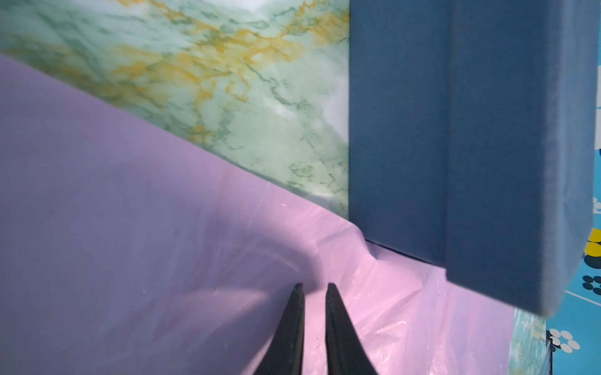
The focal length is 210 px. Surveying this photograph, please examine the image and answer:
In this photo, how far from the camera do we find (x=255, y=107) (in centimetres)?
8.5

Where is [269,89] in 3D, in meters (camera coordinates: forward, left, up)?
(0.088, 0.018, 0.033)

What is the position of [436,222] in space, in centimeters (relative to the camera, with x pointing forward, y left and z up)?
(7.7, -4.5, -1.7)

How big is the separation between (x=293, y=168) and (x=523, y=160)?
0.250ft

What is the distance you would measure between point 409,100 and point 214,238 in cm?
9.0

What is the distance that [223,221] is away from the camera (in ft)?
0.254

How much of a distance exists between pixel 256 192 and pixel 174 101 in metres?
0.040

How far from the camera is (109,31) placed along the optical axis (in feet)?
0.197

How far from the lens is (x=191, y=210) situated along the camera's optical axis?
7.2 cm

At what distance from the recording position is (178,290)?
0.233 ft

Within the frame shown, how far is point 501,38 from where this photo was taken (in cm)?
6.0

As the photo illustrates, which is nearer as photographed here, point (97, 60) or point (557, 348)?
point (97, 60)

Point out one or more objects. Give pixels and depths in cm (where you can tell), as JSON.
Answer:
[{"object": "paper", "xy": [130, 227]}, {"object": "gift box", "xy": [455, 130], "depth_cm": 7.0}]

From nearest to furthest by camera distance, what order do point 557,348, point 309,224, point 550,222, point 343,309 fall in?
point 550,222, point 343,309, point 309,224, point 557,348

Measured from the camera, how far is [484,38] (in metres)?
0.063

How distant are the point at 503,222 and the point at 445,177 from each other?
20 mm

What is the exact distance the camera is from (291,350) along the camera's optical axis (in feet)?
0.198

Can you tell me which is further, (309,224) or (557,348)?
(557,348)
